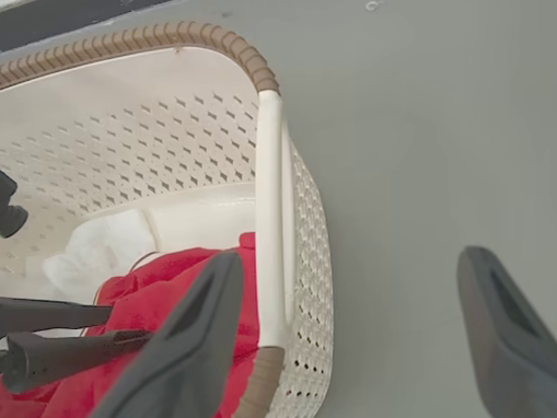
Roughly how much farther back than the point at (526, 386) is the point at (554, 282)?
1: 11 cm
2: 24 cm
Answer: 2: 24 cm
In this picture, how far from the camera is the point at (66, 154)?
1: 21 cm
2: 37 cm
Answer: 2: 37 cm
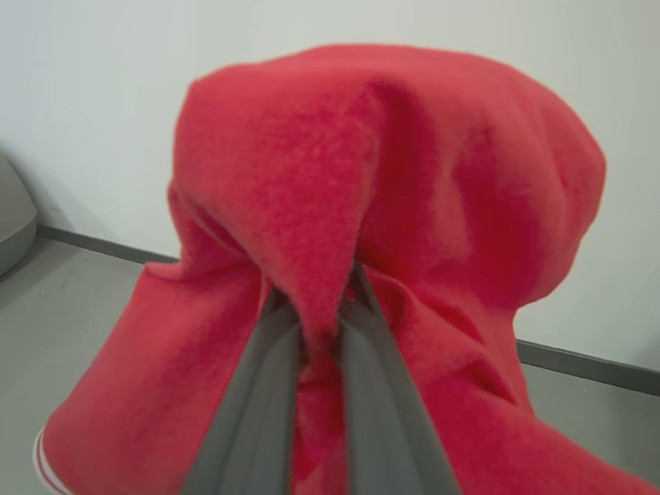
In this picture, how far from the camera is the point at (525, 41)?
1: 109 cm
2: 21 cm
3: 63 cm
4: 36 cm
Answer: 4: 36 cm
